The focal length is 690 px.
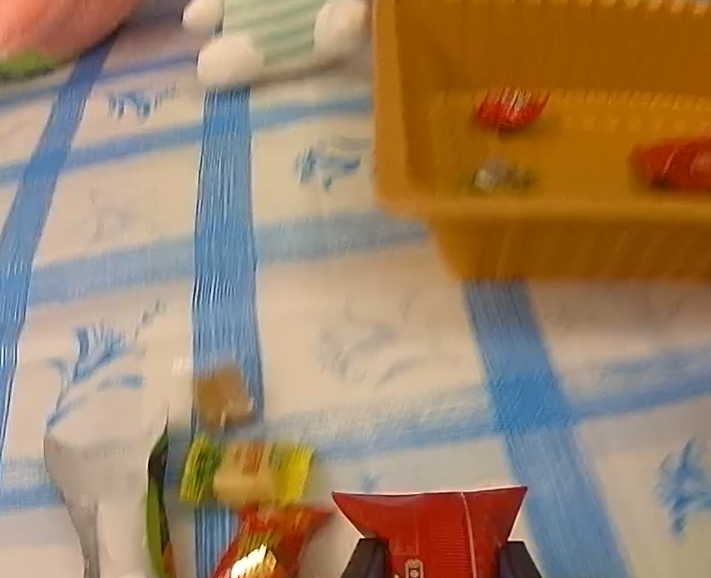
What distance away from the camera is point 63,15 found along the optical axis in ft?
1.487

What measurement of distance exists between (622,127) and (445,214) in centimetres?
20.4

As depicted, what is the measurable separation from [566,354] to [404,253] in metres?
0.090

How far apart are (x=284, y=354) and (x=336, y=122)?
17.2 centimetres

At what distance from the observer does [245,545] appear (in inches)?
8.27

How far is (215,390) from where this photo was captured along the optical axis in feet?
0.868

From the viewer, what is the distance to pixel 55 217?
1.196 feet

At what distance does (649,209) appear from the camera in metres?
0.238

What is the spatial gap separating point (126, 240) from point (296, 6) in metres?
0.179

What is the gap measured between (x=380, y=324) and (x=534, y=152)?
146 mm

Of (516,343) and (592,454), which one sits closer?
(592,454)

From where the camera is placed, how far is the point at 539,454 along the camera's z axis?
246mm

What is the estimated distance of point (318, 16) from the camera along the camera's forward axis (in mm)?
410

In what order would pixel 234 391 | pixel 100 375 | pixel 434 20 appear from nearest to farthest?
pixel 234 391
pixel 100 375
pixel 434 20

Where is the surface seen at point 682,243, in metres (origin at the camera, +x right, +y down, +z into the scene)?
(0.137, -0.022, 0.271)

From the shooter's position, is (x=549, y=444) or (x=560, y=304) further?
(x=560, y=304)

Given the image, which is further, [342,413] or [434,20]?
[434,20]

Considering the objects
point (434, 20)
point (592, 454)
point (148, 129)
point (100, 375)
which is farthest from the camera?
point (148, 129)

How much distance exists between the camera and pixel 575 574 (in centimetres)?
21.1

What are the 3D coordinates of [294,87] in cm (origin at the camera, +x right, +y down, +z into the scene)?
(-4.1, -13.1, 43.7)

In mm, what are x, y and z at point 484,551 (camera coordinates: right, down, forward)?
(26, 54, 135)

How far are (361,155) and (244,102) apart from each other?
0.100 m

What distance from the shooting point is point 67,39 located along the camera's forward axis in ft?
1.581
